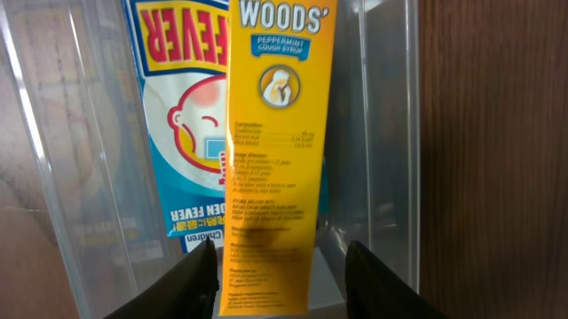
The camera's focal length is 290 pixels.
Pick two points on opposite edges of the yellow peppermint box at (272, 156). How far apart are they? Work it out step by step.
Real span ~ 3.6 cm
Edge pixels: (227, 156), (320, 158)
Span in the image = sqrt((320 - 227)**2 + (158 - 156)**2) = 93 px
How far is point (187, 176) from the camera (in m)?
0.17
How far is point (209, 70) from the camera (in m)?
0.16
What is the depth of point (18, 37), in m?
0.17
